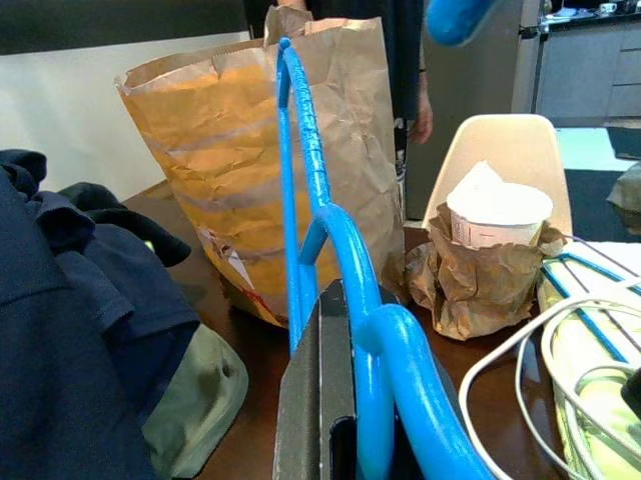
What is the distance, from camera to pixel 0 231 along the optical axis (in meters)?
0.263

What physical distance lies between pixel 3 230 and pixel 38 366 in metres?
0.099

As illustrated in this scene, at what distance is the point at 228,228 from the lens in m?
0.316

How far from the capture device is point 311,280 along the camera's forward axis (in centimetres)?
12.6

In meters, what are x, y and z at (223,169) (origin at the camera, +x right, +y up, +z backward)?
(-0.070, 0.047, -0.291)

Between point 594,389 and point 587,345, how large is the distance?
0.041 metres

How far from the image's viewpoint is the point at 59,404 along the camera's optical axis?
0.225m

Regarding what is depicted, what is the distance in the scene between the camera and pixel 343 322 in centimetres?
7.8

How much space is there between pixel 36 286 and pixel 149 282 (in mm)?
81

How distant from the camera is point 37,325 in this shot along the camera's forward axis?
236 millimetres

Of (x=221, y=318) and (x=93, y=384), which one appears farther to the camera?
(x=221, y=318)

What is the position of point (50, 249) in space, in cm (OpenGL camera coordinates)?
(-18.5, -1.0, -27.8)

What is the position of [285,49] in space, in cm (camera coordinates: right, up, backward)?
(-1.5, 8.1, -17.7)

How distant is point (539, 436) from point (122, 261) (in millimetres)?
324

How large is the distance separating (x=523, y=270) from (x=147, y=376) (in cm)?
30.1

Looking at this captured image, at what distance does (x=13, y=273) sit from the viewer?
9.67 inches

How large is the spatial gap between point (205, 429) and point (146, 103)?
24.2 cm

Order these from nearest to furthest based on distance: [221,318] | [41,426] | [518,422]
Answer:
[41,426] < [518,422] < [221,318]

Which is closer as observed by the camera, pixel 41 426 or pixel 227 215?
pixel 41 426

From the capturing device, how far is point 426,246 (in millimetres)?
397

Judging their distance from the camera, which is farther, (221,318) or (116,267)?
(221,318)

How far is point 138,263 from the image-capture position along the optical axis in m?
0.323

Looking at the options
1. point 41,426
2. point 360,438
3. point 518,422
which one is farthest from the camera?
point 518,422
